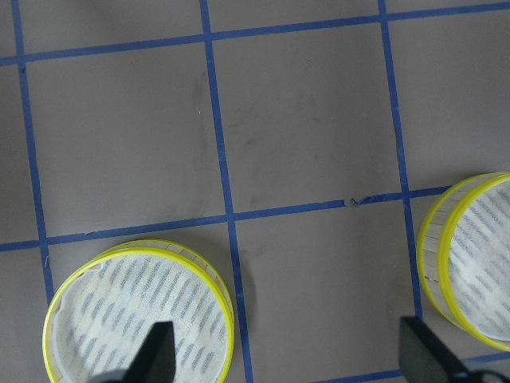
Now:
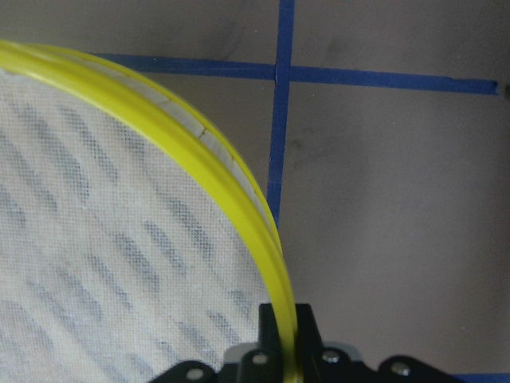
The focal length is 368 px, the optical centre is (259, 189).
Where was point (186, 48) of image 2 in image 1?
[180, 215]
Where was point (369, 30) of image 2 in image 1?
[269, 189]
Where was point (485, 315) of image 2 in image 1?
[381, 331]
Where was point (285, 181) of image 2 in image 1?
[243, 272]
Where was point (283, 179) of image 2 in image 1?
[241, 271]
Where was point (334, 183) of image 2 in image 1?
[269, 268]
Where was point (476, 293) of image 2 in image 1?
[371, 318]
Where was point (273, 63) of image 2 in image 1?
[225, 213]
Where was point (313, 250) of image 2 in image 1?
[266, 308]
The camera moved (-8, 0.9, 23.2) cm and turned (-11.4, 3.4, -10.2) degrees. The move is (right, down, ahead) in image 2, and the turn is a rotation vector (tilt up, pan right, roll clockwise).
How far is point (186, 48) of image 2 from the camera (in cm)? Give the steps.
In image 1: (180, 215)
Lens distortion: small
Corrected for the turn = (180, 215) rotated by (11.4, -3.4, 10.2) degrees = (159, 125)
Shift in y = 125 - 48 = 77 px
Pixels from centre = 125 - 189 = -64 px
Depth = (focal length * move down - pixels from centre * move ahead) / shift = (368 * 0.9 - (-64) * 23.2) / 77 = (331.2 - (-1484.8)) / 77 = 1816 / 77 = 23.6 cm
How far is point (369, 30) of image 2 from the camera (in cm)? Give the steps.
In image 1: (269, 189)
Lens distortion: small
Corrected for the turn = (269, 189) rotated by (11.4, -3.4, 10.2) degrees = (254, 115)
Shift in x = 254 - 369 = -115 px
Pixels from centre = 254 - 259 = -5 px
Depth = (focal length * move right - pixels from centre * move ahead) / shift = (368 * (-8) - (-5) * 23.2) / (-115) = (-2944 - (-116)) / (-115) = -2828 / (-115) = 24.6 cm
